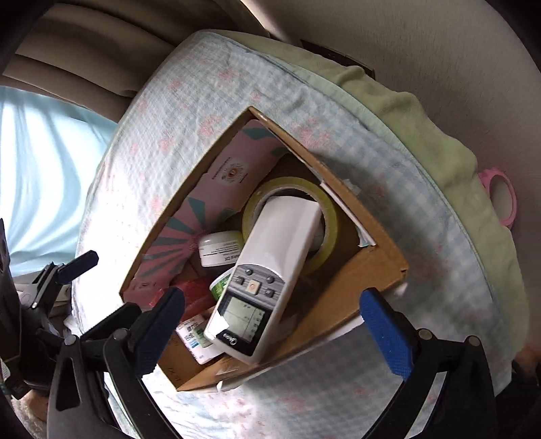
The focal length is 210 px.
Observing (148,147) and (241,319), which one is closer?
(241,319)

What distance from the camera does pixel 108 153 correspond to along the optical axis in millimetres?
426

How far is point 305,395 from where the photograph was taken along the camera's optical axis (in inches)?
8.36

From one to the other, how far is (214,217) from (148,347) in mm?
177

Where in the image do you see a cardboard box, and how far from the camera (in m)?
(378, 270), 0.127 m

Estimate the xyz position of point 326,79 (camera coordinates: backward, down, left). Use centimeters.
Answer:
(-21.1, -19.5, -7.1)

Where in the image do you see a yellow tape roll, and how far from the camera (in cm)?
(324, 206), 17.7 cm

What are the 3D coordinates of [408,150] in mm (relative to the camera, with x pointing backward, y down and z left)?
(-173, -84, -145)

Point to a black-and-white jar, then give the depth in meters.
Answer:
[219, 250], 0.222 meters

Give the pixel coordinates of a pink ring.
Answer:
(500, 196)

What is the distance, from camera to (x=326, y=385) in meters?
0.20

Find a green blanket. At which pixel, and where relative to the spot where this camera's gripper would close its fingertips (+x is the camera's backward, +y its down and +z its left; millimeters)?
(407, 119), offset (-49, -164, -157)

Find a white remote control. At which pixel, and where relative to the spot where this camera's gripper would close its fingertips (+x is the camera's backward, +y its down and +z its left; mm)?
[270,270], offset (-38, -3, 2)

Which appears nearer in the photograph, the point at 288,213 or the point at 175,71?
the point at 288,213

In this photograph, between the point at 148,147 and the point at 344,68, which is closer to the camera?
the point at 344,68

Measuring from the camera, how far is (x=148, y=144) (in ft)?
1.14

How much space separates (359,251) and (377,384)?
0.17 meters

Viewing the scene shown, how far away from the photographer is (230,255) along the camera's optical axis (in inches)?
8.68

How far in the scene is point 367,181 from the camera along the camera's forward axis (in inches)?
7.51

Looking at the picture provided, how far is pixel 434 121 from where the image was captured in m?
0.29

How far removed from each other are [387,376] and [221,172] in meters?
0.29

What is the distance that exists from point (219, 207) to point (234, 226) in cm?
3.7

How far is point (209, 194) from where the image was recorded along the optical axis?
191 mm
